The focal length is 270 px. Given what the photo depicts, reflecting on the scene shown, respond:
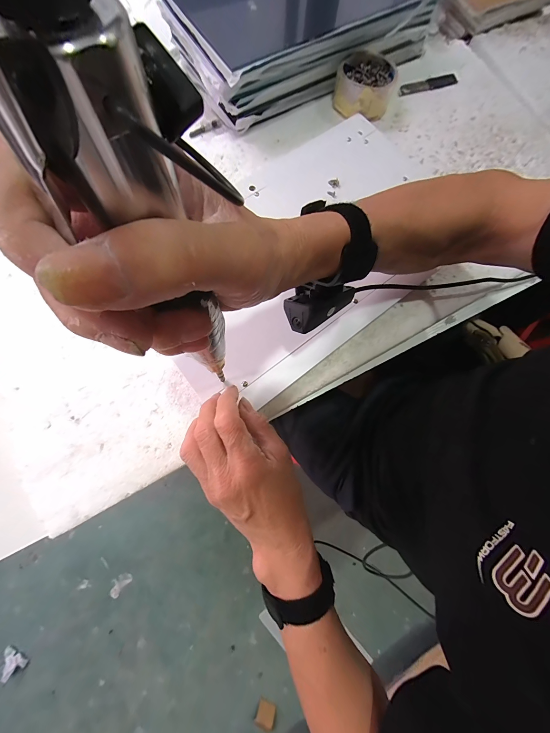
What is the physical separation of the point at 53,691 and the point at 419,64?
1.89 meters

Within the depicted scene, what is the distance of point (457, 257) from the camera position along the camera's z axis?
26.6 cm

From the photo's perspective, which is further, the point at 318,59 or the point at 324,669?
the point at 318,59

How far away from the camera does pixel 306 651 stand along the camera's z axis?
0.23 meters

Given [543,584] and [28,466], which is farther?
[28,466]

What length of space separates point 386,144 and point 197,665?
1.52m

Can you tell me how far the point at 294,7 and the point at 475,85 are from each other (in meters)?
1.23

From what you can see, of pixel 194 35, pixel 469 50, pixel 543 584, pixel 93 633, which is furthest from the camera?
pixel 93 633

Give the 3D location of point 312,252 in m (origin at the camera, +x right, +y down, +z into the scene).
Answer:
(0.023, -0.070, 0.163)

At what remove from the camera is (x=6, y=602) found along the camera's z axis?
0.93 meters

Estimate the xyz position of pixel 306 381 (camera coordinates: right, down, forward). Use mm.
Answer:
(36, 17, 307)

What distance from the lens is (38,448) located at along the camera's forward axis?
276 millimetres

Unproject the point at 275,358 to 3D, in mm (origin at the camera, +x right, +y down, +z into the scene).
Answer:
(0, -9, 298)

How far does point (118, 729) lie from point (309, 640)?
3.977 feet

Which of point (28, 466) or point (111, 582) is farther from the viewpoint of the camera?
point (111, 582)

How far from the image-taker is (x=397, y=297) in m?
0.32

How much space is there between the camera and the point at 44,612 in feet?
3.01

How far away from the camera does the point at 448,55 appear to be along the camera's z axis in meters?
0.46

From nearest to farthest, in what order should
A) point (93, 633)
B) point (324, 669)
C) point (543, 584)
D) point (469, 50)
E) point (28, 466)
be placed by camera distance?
point (543, 584)
point (324, 669)
point (28, 466)
point (469, 50)
point (93, 633)

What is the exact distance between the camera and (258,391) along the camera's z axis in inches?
11.38

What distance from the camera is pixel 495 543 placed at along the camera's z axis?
0.17 meters

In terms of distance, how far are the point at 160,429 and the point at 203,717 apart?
1239 millimetres

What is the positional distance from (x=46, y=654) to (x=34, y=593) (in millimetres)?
189
